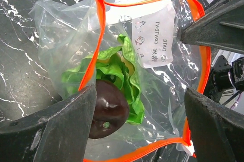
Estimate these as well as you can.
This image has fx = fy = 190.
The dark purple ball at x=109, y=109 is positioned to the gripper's left.
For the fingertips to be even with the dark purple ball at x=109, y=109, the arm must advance 1 centimeter.
